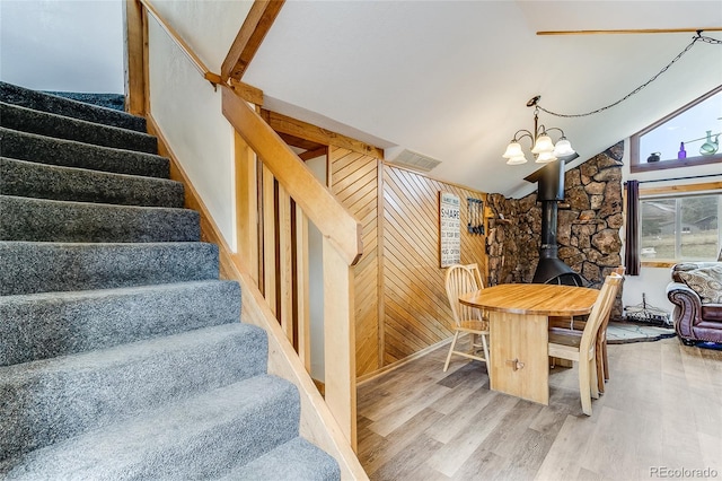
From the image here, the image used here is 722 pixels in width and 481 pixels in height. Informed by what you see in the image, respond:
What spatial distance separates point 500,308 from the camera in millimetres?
2320

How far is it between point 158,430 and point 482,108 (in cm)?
315

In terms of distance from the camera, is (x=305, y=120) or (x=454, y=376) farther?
(x=454, y=376)

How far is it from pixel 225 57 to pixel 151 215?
97 cm

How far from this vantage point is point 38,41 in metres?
2.87

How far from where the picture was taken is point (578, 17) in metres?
2.10

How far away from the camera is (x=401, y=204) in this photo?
3.31m

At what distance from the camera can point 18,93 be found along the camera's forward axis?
2074mm

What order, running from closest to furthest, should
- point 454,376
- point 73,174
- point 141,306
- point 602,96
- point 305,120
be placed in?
point 141,306
point 73,174
point 305,120
point 454,376
point 602,96

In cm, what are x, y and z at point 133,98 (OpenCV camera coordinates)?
(-196, -122, 276)

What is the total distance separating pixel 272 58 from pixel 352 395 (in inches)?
68.9

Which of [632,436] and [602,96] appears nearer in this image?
[632,436]

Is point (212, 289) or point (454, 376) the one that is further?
point (454, 376)

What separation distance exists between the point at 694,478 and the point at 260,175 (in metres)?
2.81

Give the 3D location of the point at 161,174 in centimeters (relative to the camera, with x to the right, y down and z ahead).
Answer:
(-139, -46, 223)

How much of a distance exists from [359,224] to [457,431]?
1682mm

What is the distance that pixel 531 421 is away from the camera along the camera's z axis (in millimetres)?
2123

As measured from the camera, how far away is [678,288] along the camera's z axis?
380 cm

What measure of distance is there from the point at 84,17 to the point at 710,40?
5784 mm

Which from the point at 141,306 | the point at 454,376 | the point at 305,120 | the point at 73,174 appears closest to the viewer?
the point at 141,306

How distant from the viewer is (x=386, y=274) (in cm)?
308

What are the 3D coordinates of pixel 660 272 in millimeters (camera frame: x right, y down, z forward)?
(4453, 478, 4754)

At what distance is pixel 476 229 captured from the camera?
15.5 ft
